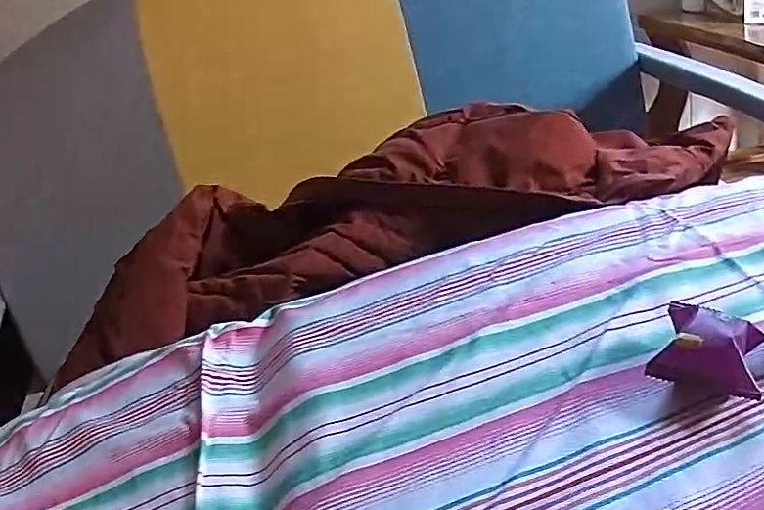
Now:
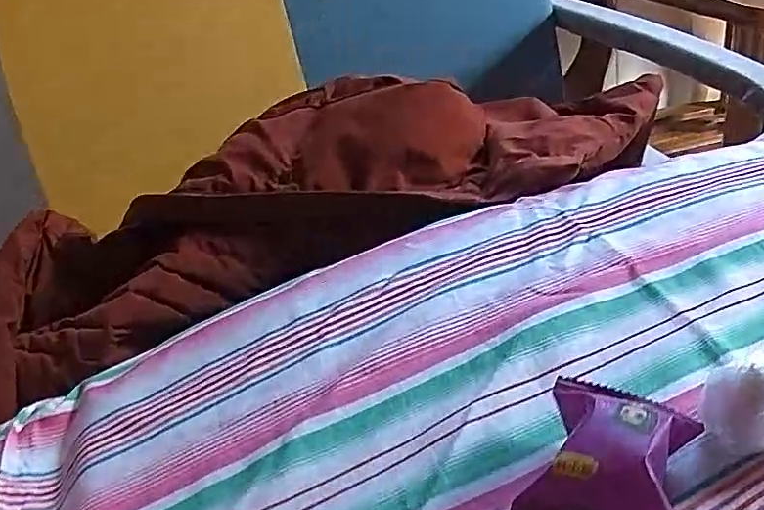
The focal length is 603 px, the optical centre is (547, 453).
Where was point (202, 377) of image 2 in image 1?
[393, 301]
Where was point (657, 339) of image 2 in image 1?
[736, 291]
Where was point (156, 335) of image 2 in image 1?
[330, 281]
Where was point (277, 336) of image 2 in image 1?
[455, 278]
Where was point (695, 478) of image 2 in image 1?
[762, 370]
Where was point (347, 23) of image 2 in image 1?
[463, 57]
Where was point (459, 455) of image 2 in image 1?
[603, 348]
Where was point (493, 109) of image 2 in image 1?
[598, 137]
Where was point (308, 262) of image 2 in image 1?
[466, 237]
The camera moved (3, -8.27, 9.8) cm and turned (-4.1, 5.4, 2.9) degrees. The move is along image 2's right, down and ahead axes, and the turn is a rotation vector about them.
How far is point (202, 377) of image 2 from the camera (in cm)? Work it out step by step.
Same point in image 1: (393, 301)
Lens distortion: too large to triangulate
Depth by eye ≈ 26.2 cm
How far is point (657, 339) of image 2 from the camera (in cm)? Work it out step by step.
Same point in image 1: (736, 291)
Lens distortion: too large to triangulate
Depth by eye ≈ 26.5 cm
